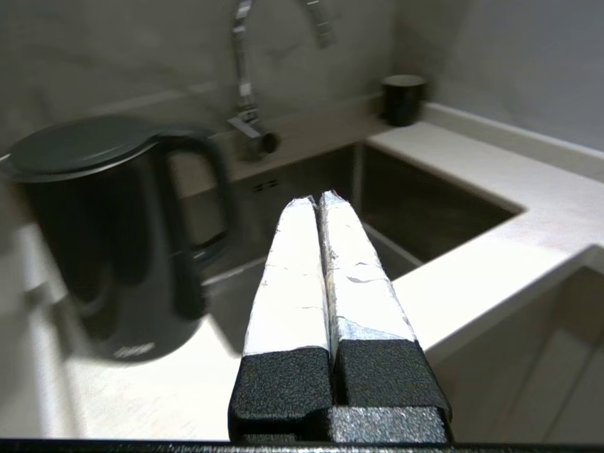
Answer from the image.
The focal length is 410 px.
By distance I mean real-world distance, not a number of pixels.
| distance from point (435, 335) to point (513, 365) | 13.5 inches |
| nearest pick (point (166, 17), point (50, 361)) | point (50, 361) |
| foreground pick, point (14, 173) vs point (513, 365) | point (14, 173) |
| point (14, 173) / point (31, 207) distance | 1.2 inches |
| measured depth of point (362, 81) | 38.5 inches |
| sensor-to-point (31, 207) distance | 12.5 inches |
